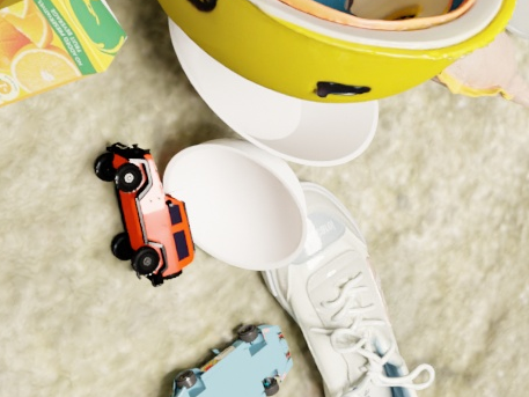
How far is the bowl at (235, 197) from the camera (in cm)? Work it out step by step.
Endpoints: (164, 190), (303, 190)
True span ≈ 9.8 cm
Span in the image = 303 − 164 = 139 px
Focal length ≈ 1060 px
Distance = focal length × true span / span in the image = 1060 × 9.8 / 139 = 74.7 cm
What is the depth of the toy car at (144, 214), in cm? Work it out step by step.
Endpoints: (129, 145), (158, 285)
True span ≈ 9.9 cm
Span in the image = √((158 − 129)² + (285 − 145)²) = 143 px
Distance = focal length × true span / span in the image = 1060 × 9.9 / 143 = 73.4 cm
